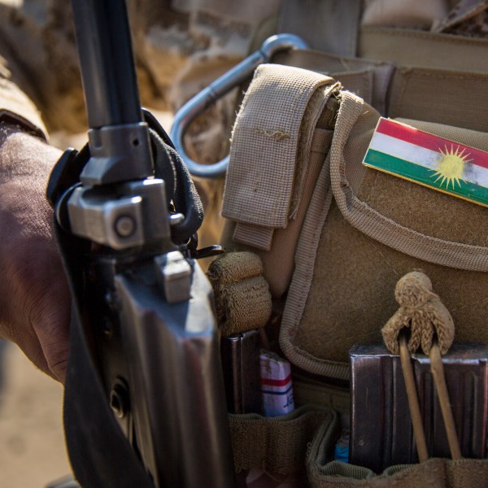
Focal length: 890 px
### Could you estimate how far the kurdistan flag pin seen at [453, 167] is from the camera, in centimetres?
39.5 cm.

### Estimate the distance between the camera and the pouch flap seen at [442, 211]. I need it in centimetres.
39.6 cm.

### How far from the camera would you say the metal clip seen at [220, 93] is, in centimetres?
47.4 cm.

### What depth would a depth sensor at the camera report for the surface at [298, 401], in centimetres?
41.5 cm.

